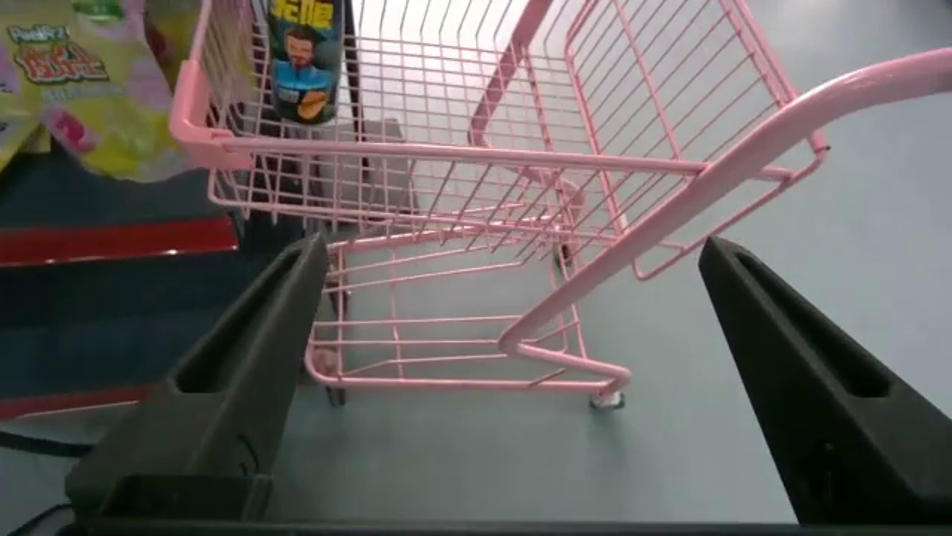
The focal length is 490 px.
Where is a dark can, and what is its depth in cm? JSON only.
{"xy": [305, 21], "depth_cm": 39.9}
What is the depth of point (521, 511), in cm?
91.9
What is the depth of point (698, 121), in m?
1.53
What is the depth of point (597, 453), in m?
0.98
